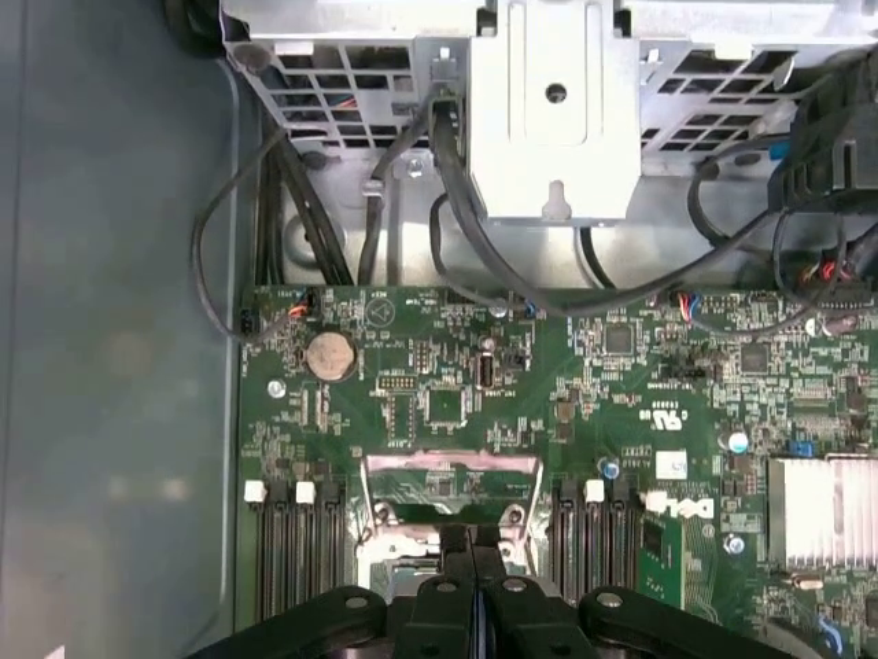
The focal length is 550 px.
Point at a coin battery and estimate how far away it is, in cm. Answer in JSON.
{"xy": [331, 357], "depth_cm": 22.7}
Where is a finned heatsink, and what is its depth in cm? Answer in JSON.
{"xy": [823, 512], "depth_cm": 21.8}
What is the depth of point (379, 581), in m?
0.226
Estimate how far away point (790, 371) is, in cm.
23.1
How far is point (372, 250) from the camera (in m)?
0.248
